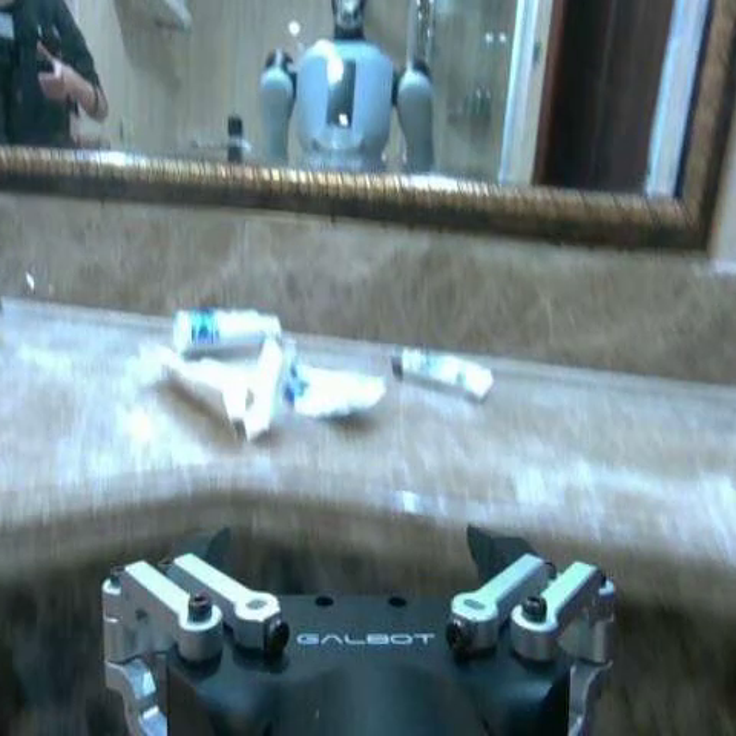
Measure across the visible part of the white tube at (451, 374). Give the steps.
Real span ≈ 11.3 cm
Edge pixels: (393, 357), (490, 386)
Apparent span = √((490 − 393)² + (386 − 357)²) = 101 px
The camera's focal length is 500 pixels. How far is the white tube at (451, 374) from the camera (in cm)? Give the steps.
Distance = focal length × real span ÷ apparent span = 500 × 11.3 ÷ 101 = 55.9 cm
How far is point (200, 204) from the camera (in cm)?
71.7
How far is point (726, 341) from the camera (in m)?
0.630
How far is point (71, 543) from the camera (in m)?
0.319
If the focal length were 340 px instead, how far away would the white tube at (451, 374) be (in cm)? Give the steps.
Distance = focal length × real span ÷ apparent span = 340 × 11.3 ÷ 101 = 38.0 cm
